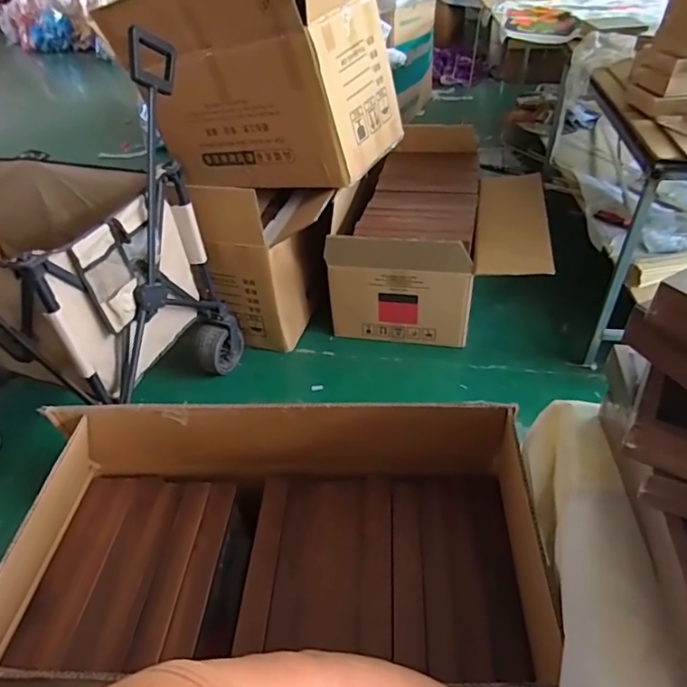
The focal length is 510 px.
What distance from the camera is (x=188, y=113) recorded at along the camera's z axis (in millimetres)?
1607

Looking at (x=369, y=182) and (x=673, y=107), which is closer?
(x=673, y=107)

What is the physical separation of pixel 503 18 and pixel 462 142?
0.773m

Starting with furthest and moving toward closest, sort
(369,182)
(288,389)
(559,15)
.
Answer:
(559,15) > (369,182) > (288,389)

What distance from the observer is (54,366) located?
4.142 feet

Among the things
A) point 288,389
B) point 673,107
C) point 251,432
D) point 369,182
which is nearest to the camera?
point 251,432

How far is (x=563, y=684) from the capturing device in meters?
0.463

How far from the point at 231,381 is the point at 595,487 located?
4.266 feet

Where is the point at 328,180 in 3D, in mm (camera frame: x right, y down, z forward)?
(-43, -473, 1483)

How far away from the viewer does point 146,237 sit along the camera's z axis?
1.271 metres

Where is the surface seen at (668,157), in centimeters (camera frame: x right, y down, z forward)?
(72.9, -41.7, 114.7)

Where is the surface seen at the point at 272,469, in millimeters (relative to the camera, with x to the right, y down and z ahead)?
(-124, 220, 893)

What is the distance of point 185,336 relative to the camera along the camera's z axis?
1.584 metres

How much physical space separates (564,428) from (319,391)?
1.045 meters

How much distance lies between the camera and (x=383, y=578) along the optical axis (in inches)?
30.18

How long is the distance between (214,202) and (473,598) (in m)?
1.163

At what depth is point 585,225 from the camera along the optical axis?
1879 millimetres

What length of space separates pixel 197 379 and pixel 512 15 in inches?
79.07

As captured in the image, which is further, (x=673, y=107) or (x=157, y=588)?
(x=673, y=107)

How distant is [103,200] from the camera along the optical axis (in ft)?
5.048

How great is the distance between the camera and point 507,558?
0.761 m

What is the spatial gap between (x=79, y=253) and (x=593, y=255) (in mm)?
1609

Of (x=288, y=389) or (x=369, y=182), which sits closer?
(x=288, y=389)
